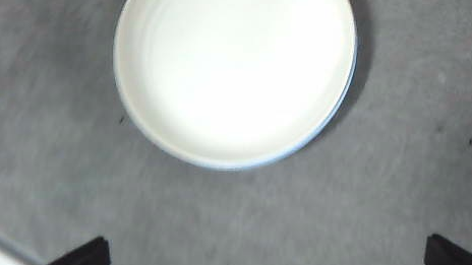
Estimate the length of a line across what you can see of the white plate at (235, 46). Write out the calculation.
Real span: about 20.6 cm
Edges: (113, 49), (356, 49)
Span in pixels = 356 - 113 = 243 px
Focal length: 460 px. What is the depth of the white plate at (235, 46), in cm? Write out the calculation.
Distance from the camera = focal length * real span / span in pixels = 460 * 20.6 / 243 = 39.0 cm
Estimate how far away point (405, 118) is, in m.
0.365
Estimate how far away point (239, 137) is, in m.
0.380
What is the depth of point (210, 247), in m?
0.388
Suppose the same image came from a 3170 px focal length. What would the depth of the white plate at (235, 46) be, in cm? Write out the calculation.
Distance from the camera = focal length * real span / span in pixels = 3170 * 20.6 / 243 = 268.7 cm
